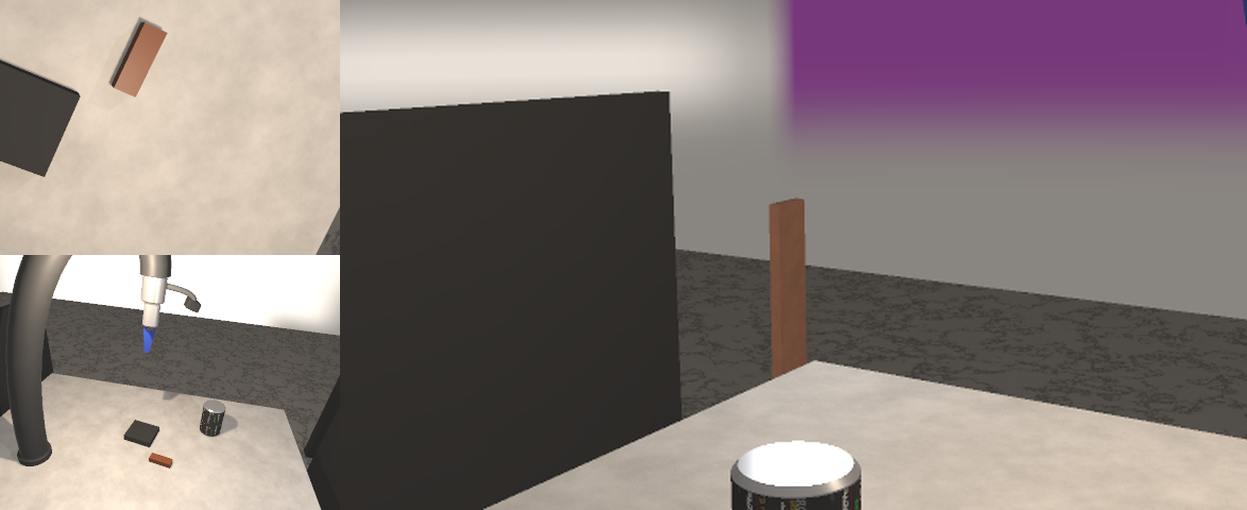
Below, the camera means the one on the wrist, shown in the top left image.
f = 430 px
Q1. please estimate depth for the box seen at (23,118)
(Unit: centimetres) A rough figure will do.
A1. 40 centimetres.

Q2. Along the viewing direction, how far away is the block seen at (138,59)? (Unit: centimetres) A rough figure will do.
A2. 43 centimetres.

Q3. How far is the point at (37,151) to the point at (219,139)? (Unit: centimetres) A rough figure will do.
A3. 20 centimetres.

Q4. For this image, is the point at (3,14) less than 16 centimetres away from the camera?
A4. No.

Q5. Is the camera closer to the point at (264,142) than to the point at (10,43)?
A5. No.

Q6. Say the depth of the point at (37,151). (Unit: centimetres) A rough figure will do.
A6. 41 centimetres.

